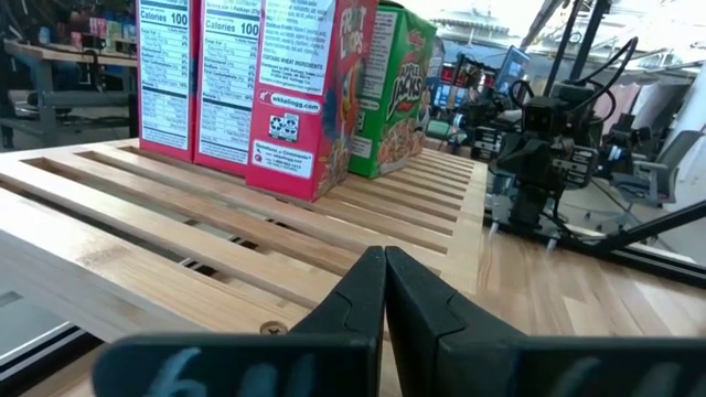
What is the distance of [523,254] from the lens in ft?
2.046

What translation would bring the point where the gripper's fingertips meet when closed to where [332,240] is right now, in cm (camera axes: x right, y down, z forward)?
(-2.1, -0.1, 5.6)

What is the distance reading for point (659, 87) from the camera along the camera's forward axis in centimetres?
390.0

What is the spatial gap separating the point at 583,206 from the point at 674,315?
3.332 metres

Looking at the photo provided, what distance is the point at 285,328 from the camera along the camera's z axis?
0.331 feet

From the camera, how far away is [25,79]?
286.6 centimetres

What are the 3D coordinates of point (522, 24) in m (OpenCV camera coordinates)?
(1.820, -1.928, 3.869)

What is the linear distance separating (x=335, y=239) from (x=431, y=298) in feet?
0.315

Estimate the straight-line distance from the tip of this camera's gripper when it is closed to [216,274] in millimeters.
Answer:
61

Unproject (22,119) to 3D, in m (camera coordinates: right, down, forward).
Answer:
(-2.762, -0.677, 2.934)

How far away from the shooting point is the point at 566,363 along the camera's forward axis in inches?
1.39

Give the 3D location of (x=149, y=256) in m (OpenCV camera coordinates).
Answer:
(-0.069, 0.019, 0.119)

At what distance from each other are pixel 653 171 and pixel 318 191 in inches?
168.93

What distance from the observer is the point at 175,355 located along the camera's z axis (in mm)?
34

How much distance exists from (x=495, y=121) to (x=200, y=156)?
183.5cm

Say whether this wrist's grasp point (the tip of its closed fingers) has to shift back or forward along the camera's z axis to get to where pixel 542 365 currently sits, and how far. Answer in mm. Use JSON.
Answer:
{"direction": "back", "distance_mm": 74}

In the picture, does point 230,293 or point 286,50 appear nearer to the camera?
point 230,293

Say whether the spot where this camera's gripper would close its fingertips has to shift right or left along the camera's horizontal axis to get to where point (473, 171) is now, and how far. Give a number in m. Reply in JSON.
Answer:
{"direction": "right", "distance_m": 0.114}

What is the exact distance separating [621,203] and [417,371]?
14.002ft

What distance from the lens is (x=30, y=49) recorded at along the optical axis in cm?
239.5

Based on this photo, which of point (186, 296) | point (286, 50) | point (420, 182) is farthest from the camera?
point (420, 182)

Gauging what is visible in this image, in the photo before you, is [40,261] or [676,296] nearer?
[40,261]

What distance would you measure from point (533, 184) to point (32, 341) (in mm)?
722

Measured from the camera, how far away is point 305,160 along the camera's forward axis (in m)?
0.192

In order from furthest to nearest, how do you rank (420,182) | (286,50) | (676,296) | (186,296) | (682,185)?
(682,185) > (676,296) > (420,182) > (286,50) > (186,296)

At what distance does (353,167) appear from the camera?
0.272 meters

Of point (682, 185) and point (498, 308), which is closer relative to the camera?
point (498, 308)
